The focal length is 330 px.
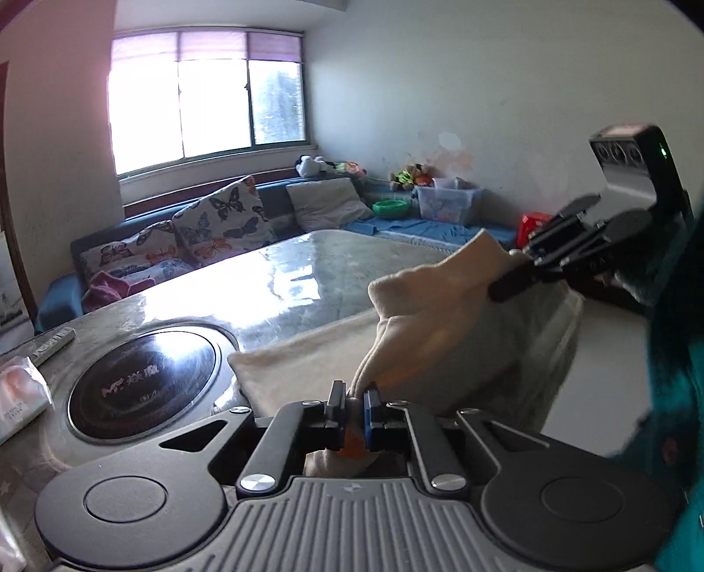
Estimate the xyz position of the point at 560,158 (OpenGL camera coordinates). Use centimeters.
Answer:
(133.6, 97.0, -163.8)

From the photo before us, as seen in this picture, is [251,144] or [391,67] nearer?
[391,67]

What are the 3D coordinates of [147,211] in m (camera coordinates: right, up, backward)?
(-1.422, 0.672, -1.861)

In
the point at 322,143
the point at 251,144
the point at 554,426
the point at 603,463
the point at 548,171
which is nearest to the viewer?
the point at 603,463

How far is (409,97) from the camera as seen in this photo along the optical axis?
2.209 meters

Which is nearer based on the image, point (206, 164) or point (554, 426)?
point (554, 426)

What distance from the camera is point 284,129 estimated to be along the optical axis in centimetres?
299.0

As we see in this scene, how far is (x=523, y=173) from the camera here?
6.142 feet

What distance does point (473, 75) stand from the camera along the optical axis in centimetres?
177.9

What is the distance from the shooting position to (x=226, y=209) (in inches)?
74.51

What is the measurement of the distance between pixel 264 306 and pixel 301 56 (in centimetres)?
352.8

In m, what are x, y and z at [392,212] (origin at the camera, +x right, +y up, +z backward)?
(0.287, 0.707, -2.318)

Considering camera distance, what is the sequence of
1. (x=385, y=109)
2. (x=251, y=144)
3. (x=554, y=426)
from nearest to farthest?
(x=554, y=426) < (x=385, y=109) < (x=251, y=144)

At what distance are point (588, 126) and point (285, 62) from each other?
2.896 meters

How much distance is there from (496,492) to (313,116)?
12.018ft

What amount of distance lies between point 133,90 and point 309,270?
2749 millimetres

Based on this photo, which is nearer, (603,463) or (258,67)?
(603,463)

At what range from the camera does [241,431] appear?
82 mm

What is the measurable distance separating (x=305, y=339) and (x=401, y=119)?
2579 millimetres

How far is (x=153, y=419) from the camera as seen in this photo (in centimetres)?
28.1

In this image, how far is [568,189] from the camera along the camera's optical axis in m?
1.683

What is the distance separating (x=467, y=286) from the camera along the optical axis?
22.4cm

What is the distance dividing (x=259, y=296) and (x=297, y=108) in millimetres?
3278
